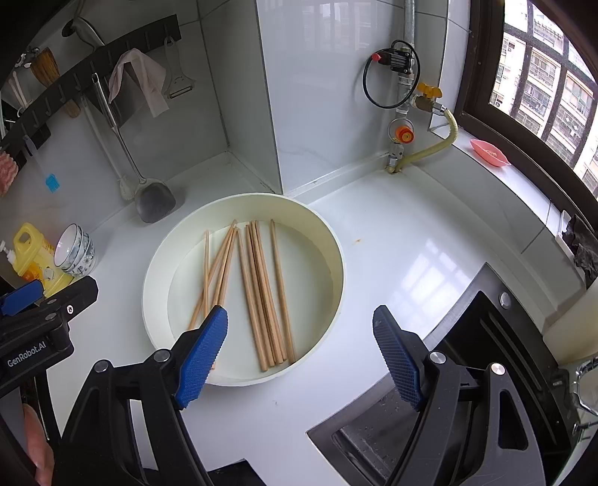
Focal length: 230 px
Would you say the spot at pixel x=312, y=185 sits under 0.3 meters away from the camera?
No
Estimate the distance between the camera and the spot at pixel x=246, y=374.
0.262 meters
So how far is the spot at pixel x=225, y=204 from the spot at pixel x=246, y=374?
0.268 meters
